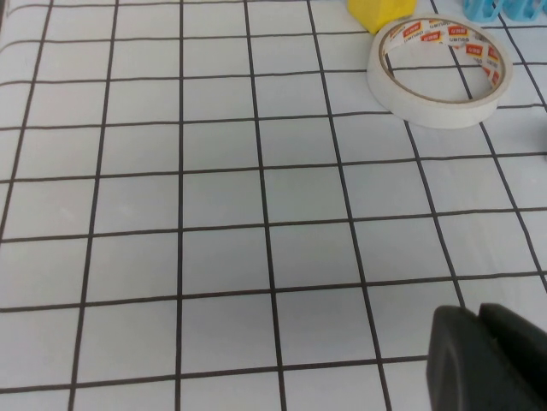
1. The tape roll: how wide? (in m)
approximately 0.093 m
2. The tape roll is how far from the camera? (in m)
approximately 0.377 m
